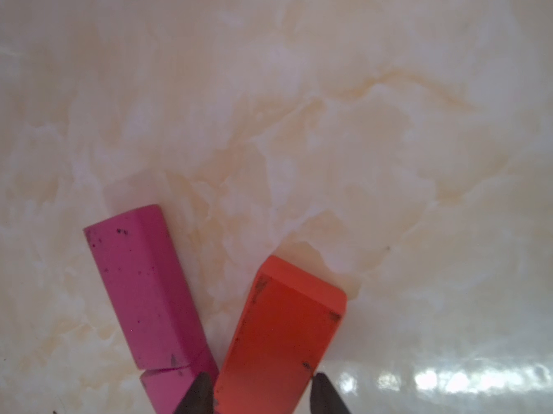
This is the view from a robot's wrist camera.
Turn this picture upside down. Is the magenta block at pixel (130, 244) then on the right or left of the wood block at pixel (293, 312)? Right
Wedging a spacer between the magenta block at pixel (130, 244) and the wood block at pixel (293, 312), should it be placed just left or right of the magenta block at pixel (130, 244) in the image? Right
